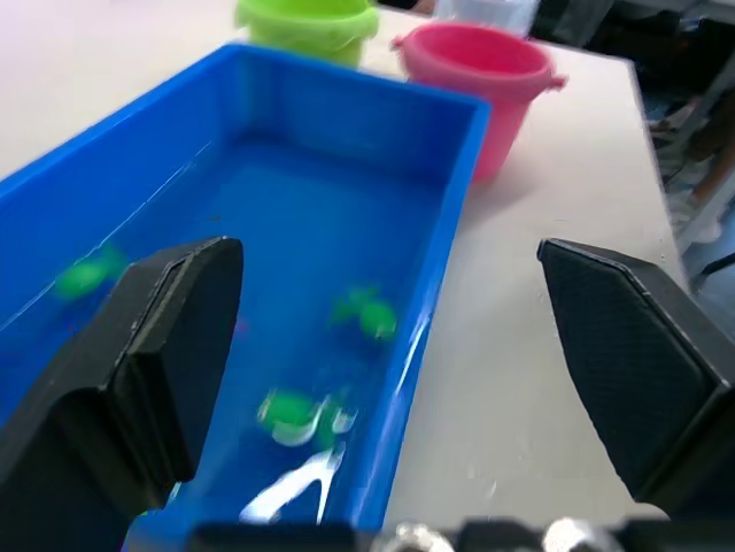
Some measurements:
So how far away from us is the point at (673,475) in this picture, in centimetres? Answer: roughly 6.3 centimetres
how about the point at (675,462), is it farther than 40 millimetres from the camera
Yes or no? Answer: yes
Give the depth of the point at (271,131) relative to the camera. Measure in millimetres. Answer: roughly 340 millimetres
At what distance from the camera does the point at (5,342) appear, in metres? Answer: roughly 0.198 metres
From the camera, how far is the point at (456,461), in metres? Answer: roughly 0.188 metres
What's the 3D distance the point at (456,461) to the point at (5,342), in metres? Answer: roughly 0.206 metres
